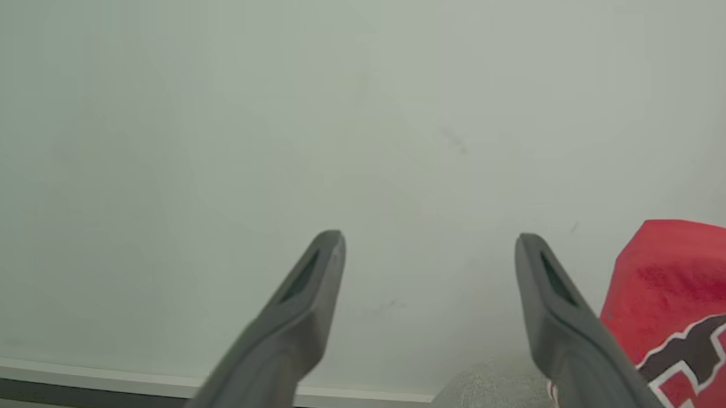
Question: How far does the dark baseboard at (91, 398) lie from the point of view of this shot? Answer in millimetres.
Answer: The depth is 633 millimetres.

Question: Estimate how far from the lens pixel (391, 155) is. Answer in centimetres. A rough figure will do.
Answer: Approximately 48 centimetres.

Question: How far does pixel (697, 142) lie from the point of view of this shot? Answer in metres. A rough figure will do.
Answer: The camera is 0.43 metres from pixel (697, 142).

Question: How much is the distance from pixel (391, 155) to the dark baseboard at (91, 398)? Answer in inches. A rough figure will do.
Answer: Looks like 21 inches.

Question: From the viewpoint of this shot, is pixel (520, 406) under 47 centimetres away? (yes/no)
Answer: yes

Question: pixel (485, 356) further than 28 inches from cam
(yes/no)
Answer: no

